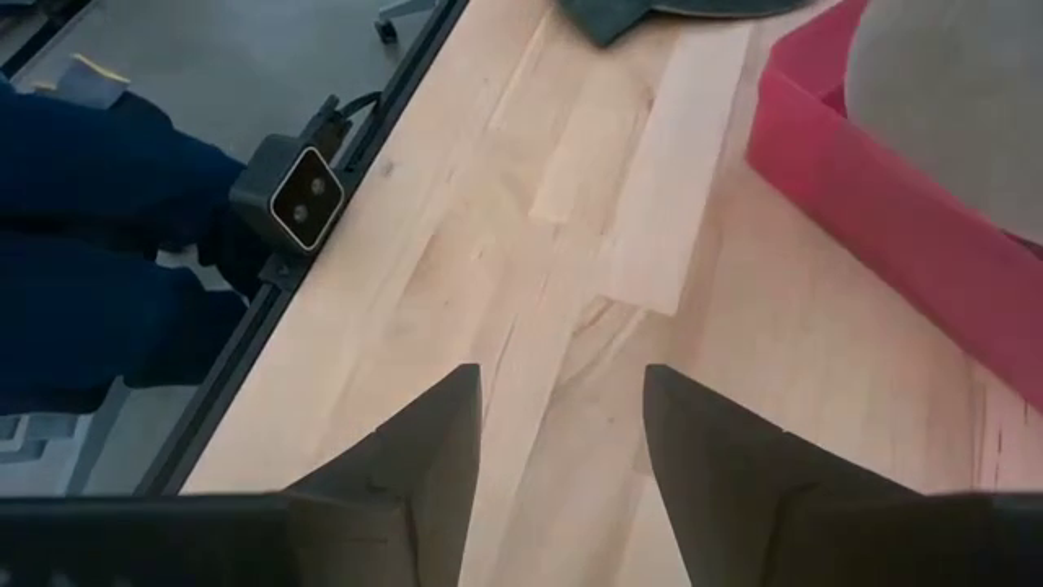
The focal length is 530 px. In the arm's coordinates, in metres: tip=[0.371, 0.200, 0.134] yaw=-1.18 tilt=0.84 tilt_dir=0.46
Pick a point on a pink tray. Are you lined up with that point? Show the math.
Pink tray: pixel (965, 274)
Spot straight below the gripper: (569, 485)
Error right in the picture ~ 0.174 m
Error up in the picture ~ 0.078 m
Picture right, in the arm's axes = (cos(yaw), sin(yaw)) = (cos(-1.18), sin(-1.18)) = (0.381, -0.925)
Picture up, in the arm's axes = (-sin(yaw), cos(yaw)) = (0.925, 0.381)
Move = error right * picture right + error up * picture up = 0.174 * (0.381, -0.925) + 0.078 * (0.925, 0.381) = (0.138, -0.131) m
New position = tip + move = (0.371, 0.200) + (0.138, -0.131) = (0.509, 0.069) m
Length of the move = sqrt(0.138**2 + (-0.131)**2) = 0.190 m
Lined up (within 0.02 m)? 0.190 >= 0.02, so no
